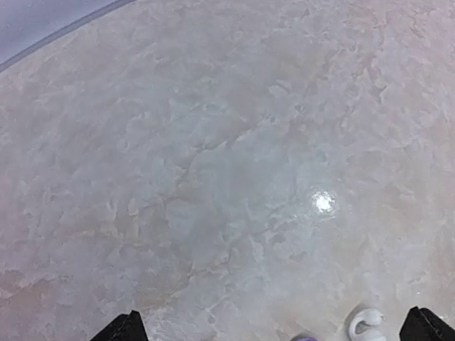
After mirroring the image left-to-right, is the white earbud located at column 364, row 335 on the right or left side? Format: JSON

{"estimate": "left"}

I want to add a text label beside the white earbud located at column 364, row 335 on its side facing the gripper. Should it go to the left or right of the white earbud located at column 364, row 335? Format: JSON

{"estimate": "left"}

